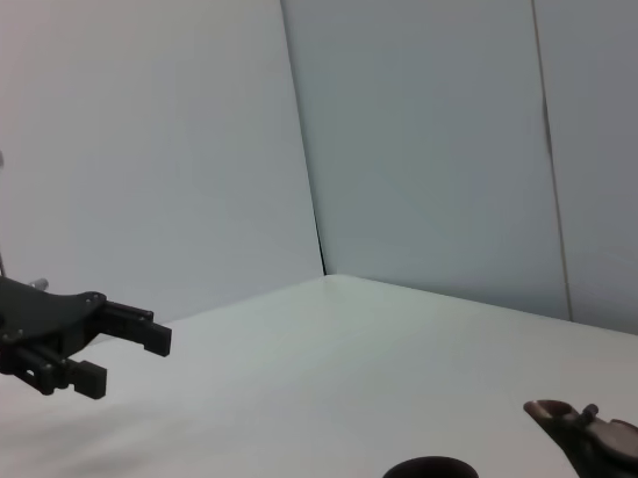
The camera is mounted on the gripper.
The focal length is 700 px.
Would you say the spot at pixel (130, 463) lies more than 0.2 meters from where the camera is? yes
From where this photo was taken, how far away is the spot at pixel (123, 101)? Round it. 82 centimeters
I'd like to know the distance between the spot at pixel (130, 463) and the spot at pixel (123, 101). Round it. 46 centimeters
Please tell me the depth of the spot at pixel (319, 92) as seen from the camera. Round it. 90 centimeters
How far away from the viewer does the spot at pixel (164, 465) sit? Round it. 49 centimeters
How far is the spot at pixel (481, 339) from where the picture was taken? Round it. 64 centimeters
